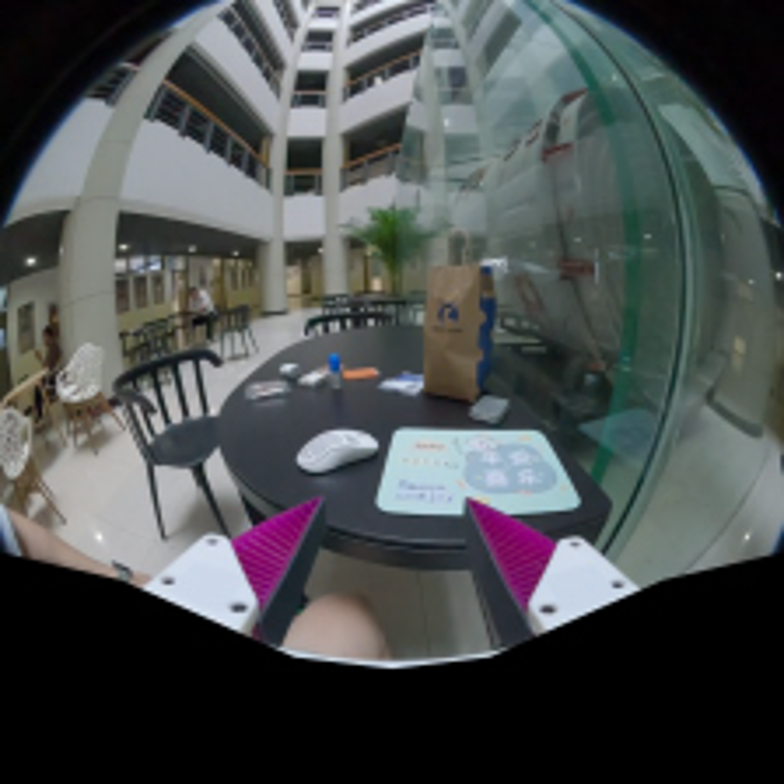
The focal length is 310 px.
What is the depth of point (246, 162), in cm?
485.8
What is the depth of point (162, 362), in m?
1.108
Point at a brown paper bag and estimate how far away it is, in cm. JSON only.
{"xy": [460, 334], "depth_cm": 60.9}
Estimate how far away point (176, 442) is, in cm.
103.7
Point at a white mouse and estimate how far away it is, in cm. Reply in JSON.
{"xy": [337, 446], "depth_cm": 43.3}
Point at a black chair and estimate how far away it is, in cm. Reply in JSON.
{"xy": [183, 442], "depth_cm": 104.3}
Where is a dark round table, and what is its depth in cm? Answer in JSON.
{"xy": [288, 404], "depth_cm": 66.1}
